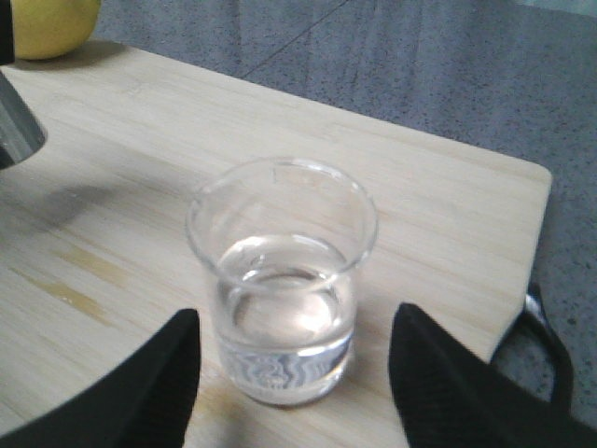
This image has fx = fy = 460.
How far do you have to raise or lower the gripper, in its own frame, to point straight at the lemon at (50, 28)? The lemon at (50, 28) is 7.8 centimetres up.
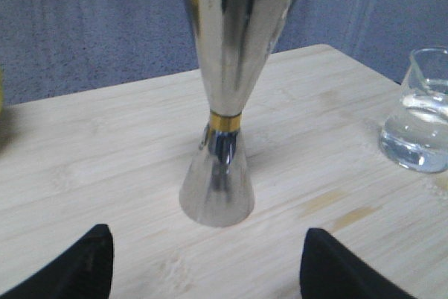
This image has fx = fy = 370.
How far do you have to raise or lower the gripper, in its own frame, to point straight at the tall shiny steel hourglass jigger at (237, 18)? The tall shiny steel hourglass jigger at (237, 18) is 6.9 centimetres up.
